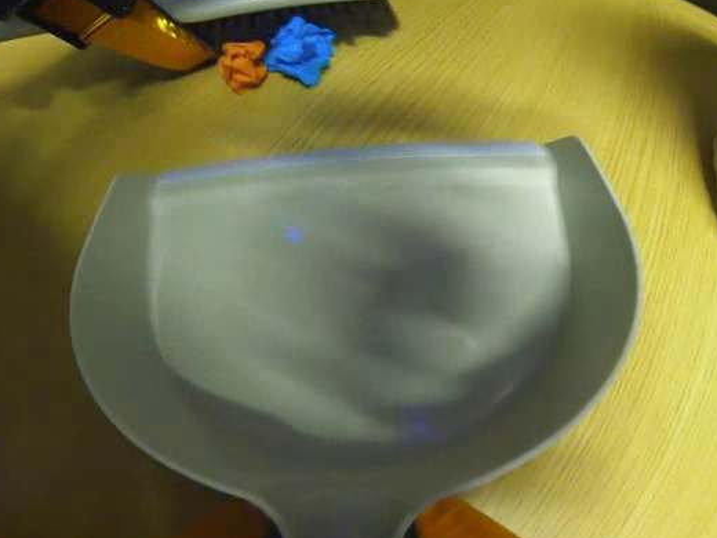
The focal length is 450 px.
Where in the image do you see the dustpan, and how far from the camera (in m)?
[350,295], 0.159 m

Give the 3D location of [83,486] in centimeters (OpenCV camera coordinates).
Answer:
(-12.4, 11.0, 14.7)

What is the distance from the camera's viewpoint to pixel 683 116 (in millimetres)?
199

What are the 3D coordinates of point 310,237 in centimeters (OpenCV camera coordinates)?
(-1.8, -1.4, 16.7)

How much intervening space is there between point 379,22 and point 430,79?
76mm

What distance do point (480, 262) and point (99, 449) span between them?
183mm

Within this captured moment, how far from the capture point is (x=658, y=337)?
14.9cm

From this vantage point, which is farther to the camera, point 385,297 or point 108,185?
point 108,185

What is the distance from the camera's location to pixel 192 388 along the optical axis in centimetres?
14.9

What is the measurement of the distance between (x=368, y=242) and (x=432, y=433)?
82 mm

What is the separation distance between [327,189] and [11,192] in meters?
0.23

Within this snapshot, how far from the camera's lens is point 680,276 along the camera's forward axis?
15.9cm

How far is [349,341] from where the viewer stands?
15.3cm

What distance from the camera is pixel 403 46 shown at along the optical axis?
23.5cm

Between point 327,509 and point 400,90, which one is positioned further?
point 400,90

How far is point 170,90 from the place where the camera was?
0.24 metres

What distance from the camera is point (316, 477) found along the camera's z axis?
12.1 centimetres

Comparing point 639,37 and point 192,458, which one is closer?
point 192,458
